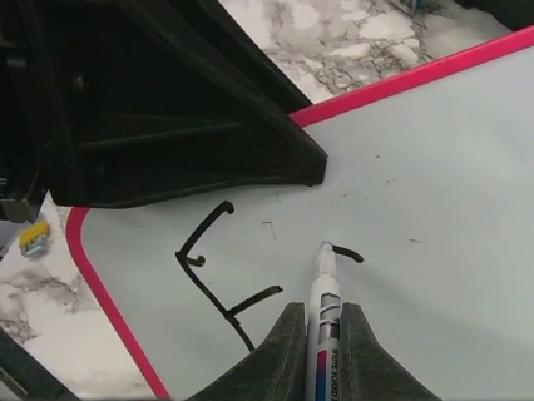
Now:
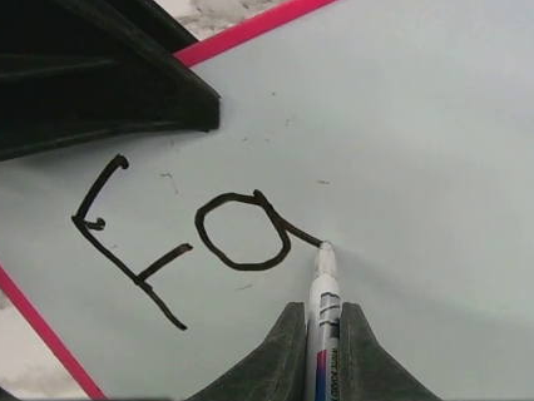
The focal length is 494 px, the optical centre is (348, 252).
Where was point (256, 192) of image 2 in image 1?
[348, 246]
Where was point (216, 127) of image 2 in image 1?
[319, 182]
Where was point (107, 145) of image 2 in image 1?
[221, 195]
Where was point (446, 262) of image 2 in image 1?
[523, 323]
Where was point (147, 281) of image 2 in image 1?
[236, 316]
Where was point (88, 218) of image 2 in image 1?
[190, 255]
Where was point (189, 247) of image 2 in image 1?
[279, 289]
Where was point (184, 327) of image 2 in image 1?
hidden
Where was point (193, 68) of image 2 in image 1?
[306, 129]
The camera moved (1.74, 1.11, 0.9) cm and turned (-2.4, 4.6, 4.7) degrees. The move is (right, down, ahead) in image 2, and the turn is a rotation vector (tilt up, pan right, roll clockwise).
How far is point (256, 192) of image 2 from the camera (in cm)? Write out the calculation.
Same point in image 1: (348, 246)
Lens distortion: small
Corrected for the turn = (348, 246) rotated by (2.4, -4.6, -4.7) degrees = (307, 227)
Disparity in x = 307 - 256 = 51 px
Pixels from centre = 307 - 348 = -41 px
Depth = (focal length * move right - pixels from centre * move ahead) / disparity = (494 * 1.74 - (-41) * 0.9) / 51 = (859.56 - (-36.9)) / 51 = 896.46 / 51 = 17.6 cm
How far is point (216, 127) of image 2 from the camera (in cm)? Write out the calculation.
Same point in image 1: (319, 182)
Lens distortion: small
Corrected for the turn = (319, 182) rotated by (2.4, -4.6, -4.7) degrees = (272, 164)
Disparity in x = 272 - 216 = 56 px
Pixels from centre = 272 - 348 = -76 px
Depth = (focal length * move right - pixels from centre * move ahead) / disparity = (494 * 1.74 - (-76) * 0.9) / 56 = (859.56 - (-68.4)) / 56 = 927.96 / 56 = 16.6 cm
